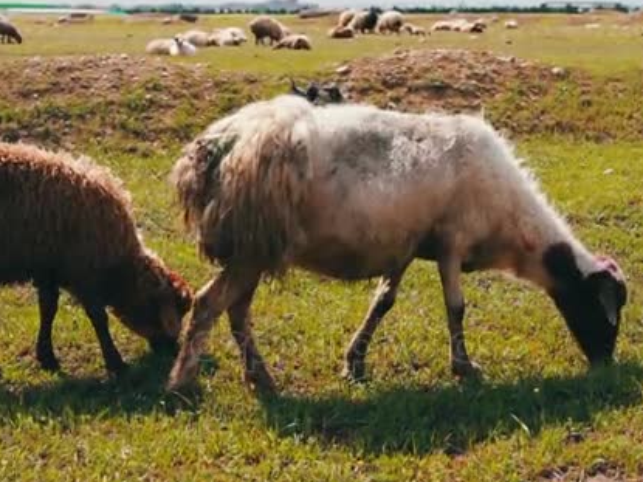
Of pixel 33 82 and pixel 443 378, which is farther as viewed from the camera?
pixel 33 82

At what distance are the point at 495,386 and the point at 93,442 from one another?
9.10 feet

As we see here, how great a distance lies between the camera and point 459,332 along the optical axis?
776 centimetres

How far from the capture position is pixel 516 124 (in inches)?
775

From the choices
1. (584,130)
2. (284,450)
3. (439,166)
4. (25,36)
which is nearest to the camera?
(284,450)

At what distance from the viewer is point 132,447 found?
627 cm

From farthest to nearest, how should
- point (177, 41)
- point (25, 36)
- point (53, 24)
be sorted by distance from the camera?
1. point (53, 24)
2. point (25, 36)
3. point (177, 41)

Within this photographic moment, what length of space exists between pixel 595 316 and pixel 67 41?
29204 mm

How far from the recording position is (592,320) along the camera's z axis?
7.97 meters

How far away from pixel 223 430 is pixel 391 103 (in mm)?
14027

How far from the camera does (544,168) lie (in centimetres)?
1667

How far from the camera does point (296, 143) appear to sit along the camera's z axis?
7.10 metres

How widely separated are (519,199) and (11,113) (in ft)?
43.0

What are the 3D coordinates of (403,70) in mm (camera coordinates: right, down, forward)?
(1648, -3420, 21383)

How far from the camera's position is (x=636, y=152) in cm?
1786

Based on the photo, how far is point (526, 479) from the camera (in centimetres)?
596

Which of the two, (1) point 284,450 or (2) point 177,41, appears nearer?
(1) point 284,450

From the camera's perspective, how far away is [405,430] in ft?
21.5

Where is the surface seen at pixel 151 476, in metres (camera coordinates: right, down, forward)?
(-0.94, 1.31, 5.92)

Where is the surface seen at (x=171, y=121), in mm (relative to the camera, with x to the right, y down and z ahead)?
(-2662, -2114, 18965)

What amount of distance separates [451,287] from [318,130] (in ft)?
5.10

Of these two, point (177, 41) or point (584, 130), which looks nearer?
point (584, 130)

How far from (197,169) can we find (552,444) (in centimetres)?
296
